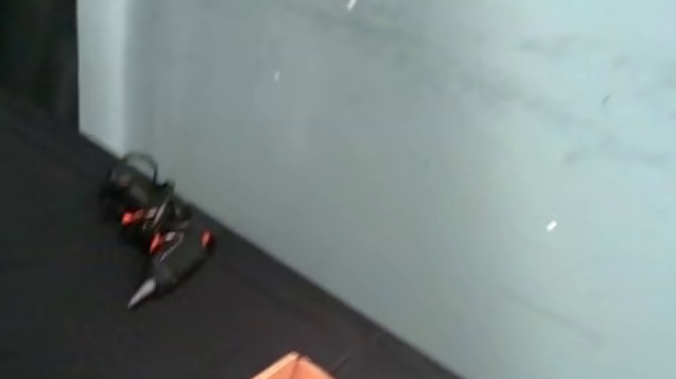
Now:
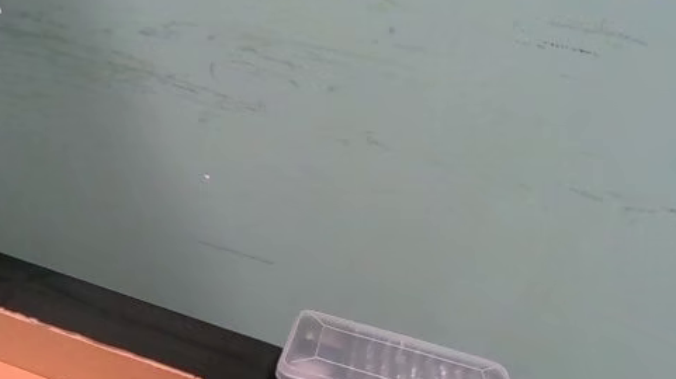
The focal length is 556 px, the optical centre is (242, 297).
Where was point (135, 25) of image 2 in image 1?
[517, 36]
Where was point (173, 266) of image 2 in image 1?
[473, 311]
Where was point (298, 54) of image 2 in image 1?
out of view
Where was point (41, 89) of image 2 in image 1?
[376, 91]
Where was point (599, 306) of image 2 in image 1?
out of view
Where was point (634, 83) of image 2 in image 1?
out of view
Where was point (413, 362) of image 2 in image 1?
out of view
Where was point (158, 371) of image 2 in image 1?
out of view
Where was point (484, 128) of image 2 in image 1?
out of view
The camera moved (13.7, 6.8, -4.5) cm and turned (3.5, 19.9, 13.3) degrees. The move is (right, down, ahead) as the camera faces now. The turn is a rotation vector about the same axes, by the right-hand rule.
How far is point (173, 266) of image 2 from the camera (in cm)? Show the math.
Same point in image 1: (473, 311)
Lens distortion: small
With the camera's turn undone = (473, 311) rotated by (-3.5, -19.9, -13.3) degrees = (271, 315)
Disparity in x = 271 - 173 = 98 px
Pixels from centre = 271 - 242 = 29 px
Depth = (focal length · move right - pixels from centre · move ahead) / disparity = (556 · 13.7 - 29 · (-4.5)) / 98 = (7617.2 - (-130.5)) / 98 = 7747.7 / 98 = 79.1 cm
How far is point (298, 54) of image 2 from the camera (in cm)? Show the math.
Same point in image 1: out of view, so can't triangulate
Estimated depth ≈ 61.5 cm
